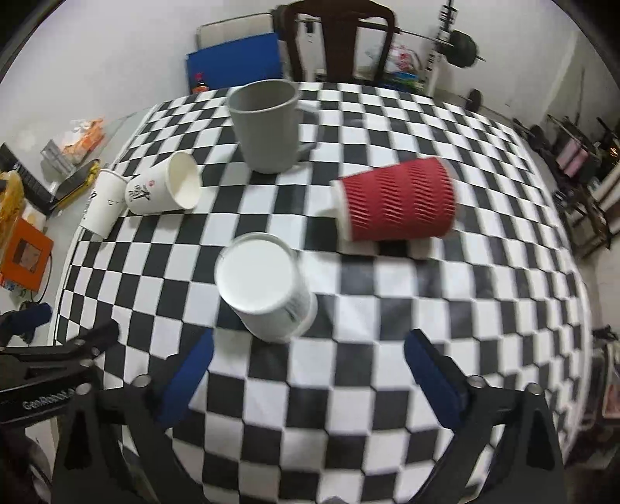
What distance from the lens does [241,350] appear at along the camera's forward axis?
209 mm

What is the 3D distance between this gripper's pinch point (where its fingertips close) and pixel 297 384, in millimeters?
98

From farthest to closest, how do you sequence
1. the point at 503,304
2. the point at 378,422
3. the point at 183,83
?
the point at 183,83
the point at 503,304
the point at 378,422

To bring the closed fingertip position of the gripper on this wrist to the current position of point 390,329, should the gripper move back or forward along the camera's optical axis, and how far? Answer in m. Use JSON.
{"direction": "forward", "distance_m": 0.082}

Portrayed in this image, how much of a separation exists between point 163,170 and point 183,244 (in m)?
0.089

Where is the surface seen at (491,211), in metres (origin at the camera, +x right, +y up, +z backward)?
(0.260, 0.075, -0.260)

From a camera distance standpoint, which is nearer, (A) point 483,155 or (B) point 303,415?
(B) point 303,415

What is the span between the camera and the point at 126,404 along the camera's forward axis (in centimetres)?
5.0

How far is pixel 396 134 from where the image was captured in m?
0.315

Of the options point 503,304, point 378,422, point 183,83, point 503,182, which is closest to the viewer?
point 378,422

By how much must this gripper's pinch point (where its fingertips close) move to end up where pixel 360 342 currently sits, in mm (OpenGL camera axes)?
(48, -34, -79)

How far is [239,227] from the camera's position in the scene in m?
0.258

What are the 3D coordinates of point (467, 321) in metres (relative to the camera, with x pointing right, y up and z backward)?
(0.170, -0.060, -0.209)

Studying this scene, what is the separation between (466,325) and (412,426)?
117 mm

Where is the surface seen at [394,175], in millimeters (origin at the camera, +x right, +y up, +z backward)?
(78, 80, -195)

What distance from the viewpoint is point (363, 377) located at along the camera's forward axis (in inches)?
7.71

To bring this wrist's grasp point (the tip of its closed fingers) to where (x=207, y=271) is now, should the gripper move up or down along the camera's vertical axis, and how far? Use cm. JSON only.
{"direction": "up", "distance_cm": 3.0}

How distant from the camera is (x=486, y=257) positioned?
0.234 meters

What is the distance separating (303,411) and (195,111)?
0.523 metres

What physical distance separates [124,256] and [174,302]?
117mm

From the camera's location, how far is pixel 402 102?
14.11 inches

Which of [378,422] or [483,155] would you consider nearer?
[378,422]

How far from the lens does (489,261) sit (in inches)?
9.16

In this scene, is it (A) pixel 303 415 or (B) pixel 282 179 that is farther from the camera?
(B) pixel 282 179

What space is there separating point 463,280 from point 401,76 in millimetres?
1729

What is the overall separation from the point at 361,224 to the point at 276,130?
13.8cm

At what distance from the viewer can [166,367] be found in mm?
72
